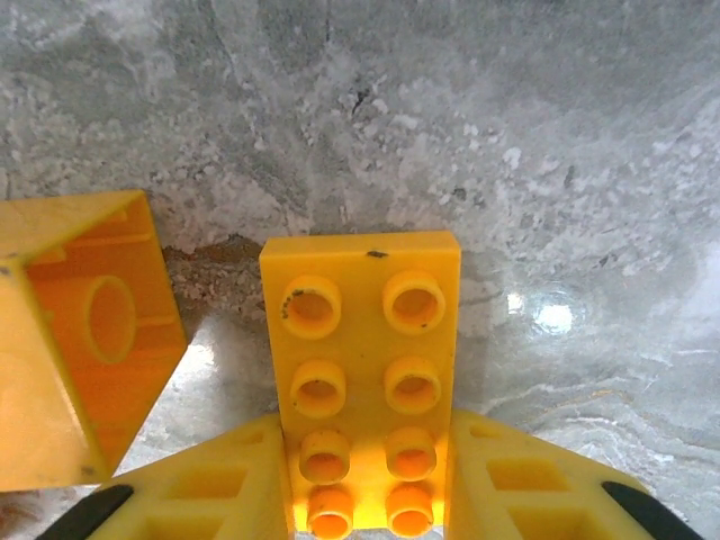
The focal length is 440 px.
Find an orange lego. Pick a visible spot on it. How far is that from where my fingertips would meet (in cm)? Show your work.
Where the fingertips would meet: at (366, 436), depth ≈ 9.3 cm
Orange lego: at (93, 338), depth ≈ 5.9 cm
Ahead = object depth − fingertip depth = 5.9 − 9.3 = -3.4 cm
Right of the fingertips ≈ -3.7 cm
Down from the fingertips ≈ -2.6 cm
Distance = √(ahead² + right² + down²) = √((-3.4)² + (-3.7)² + (-2.6)²) = 5.7 cm
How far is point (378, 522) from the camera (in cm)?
9.0
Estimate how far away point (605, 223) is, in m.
0.077
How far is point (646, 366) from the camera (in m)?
0.090
